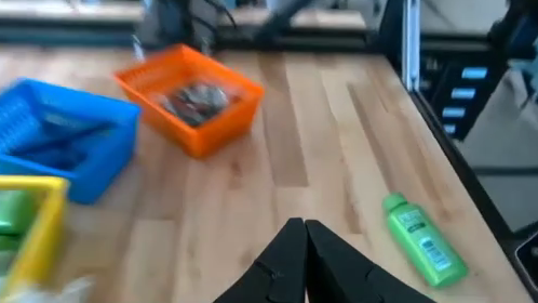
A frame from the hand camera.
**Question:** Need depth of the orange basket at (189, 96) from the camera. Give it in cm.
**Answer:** 42.0

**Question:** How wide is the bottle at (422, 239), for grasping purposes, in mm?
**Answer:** 37

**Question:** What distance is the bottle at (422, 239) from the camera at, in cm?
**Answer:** 31.0

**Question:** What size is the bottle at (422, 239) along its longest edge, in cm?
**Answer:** 9.6

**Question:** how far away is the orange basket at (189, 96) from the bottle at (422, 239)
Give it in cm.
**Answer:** 29.9

